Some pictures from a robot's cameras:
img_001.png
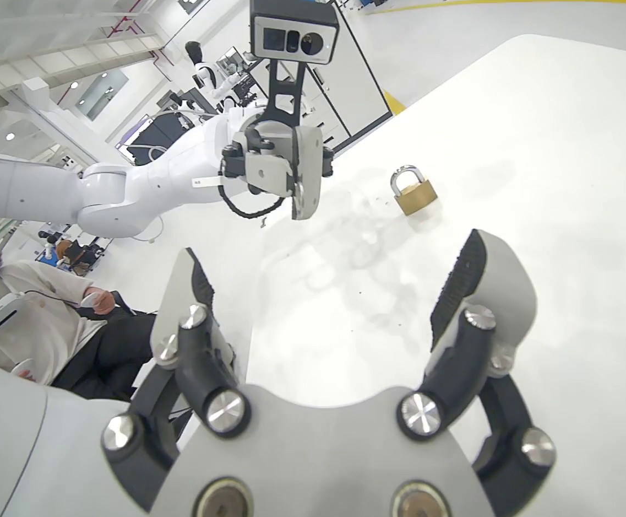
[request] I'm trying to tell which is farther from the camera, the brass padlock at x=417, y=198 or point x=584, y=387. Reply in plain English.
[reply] In this photo, of the brass padlock at x=417, y=198 and point x=584, y=387, the more distant one is the brass padlock at x=417, y=198.
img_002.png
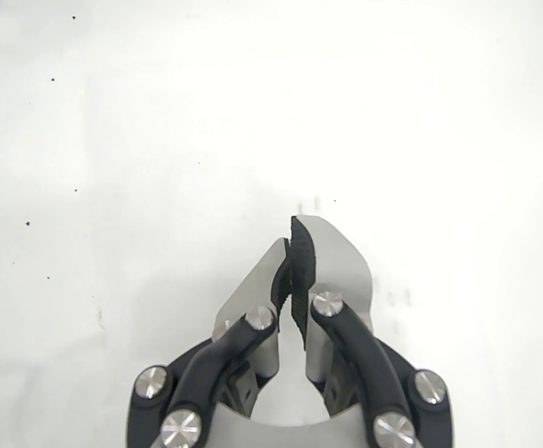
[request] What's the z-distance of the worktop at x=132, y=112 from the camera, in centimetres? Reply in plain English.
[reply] From the viewpoint of this photo, the worktop at x=132, y=112 is 16.9 cm away.
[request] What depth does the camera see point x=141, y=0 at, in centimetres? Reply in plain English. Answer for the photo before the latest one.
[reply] Point x=141, y=0 has a depth from the camera of 445.5 cm.
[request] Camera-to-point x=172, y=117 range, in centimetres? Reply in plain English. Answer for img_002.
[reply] In camera coordinates, point x=172, y=117 has a depth of 16.9 cm.
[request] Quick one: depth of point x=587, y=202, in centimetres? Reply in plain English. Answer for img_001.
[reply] Judging by eye, point x=587, y=202 is 20.9 cm from the camera.
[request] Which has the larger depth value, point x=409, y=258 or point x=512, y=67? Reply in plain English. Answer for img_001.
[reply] When point x=409, y=258 and point x=512, y=67 are compared by camera distance, the farther is point x=512, y=67.
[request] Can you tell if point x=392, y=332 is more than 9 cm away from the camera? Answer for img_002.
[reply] yes
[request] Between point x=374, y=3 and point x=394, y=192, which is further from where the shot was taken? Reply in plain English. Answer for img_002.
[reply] Comparing how far point x=394, y=192 and point x=374, y=3 are from the camera, the farther is point x=374, y=3.
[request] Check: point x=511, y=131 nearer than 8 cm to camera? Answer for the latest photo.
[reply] no
